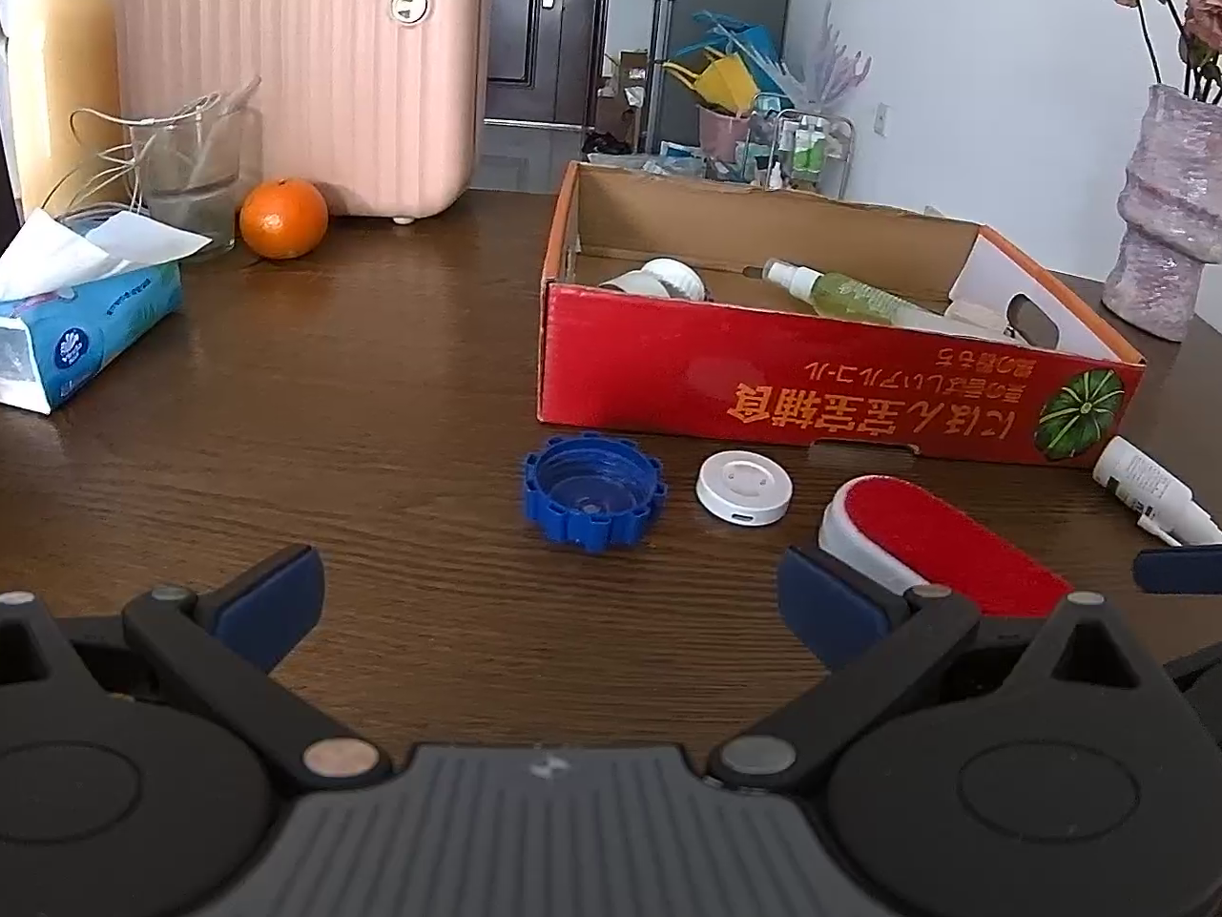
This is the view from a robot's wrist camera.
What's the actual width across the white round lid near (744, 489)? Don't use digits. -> four centimetres
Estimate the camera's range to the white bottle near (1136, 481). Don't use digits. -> twenty-eight centimetres
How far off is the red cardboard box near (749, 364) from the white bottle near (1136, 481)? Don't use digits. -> twenty-four centimetres
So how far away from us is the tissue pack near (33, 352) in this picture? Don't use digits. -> twenty-eight centimetres
